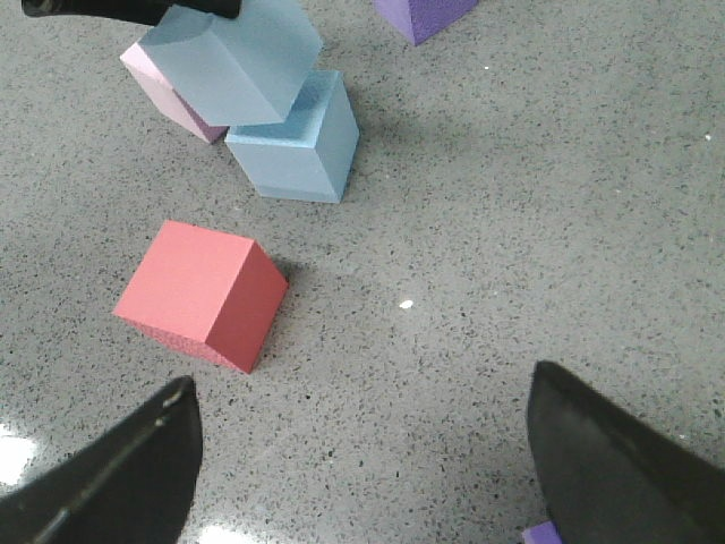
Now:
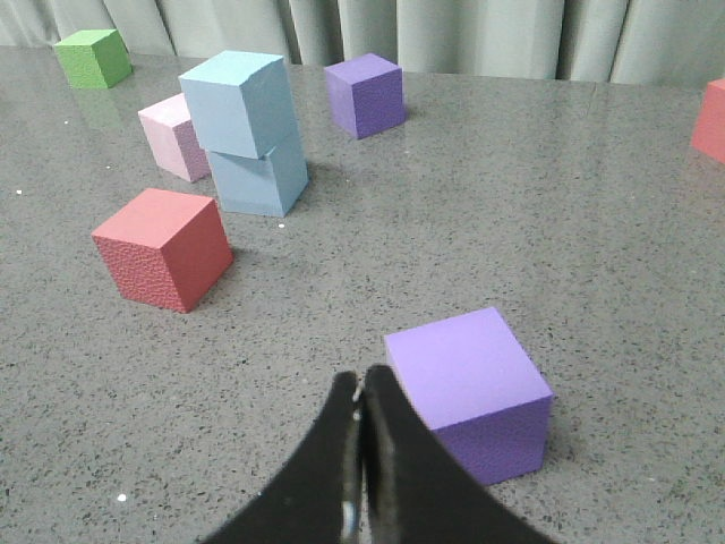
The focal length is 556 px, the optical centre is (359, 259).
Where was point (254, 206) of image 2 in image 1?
[299, 193]
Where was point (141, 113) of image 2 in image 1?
[123, 59]
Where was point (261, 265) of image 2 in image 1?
[323, 291]
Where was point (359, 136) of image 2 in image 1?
[417, 41]
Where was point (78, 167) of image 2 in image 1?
[65, 119]
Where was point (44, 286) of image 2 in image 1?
[75, 330]
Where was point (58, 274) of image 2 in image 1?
[86, 311]
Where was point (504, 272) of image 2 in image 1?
[646, 300]
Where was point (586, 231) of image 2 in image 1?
out of view
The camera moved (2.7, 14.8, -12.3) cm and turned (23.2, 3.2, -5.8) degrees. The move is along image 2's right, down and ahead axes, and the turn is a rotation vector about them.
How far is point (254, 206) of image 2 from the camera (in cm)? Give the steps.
Match in image 1: (299, 193)
Lens distortion: small
Corrected for the turn = (299, 193) rotated by (-23.2, -3.2, 5.8) degrees = (260, 415)
Parallax in y = 415 - 206 = 209 px
Pixels from centre = 415 - 259 = 156 px
Depth = (focal length * move down - pixels from centre * move ahead) / parallax = (556 * 14.8 - 156 * (-12.3)) / 209 = (8228.8 - (-1918.8)) / 209 = 10147.6 / 209 = 48.6 cm
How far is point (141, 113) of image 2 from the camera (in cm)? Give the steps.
Match in image 1: (123, 59)
Lens distortion: small
Corrected for the turn = (123, 59) rotated by (-23.2, -3.2, 5.8) degrees = (112, 267)
Parallax in y = 267 - 113 = 154 px
Pixels from centre = 267 - 259 = 8 px
Depth = (focal length * move down - pixels from centre * move ahead) / parallax = (556 * 14.8 - 8 * (-12.3)) / 154 = (8228.8 - (-98.4)) / 154 = 8327.2 / 154 = 54.1 cm
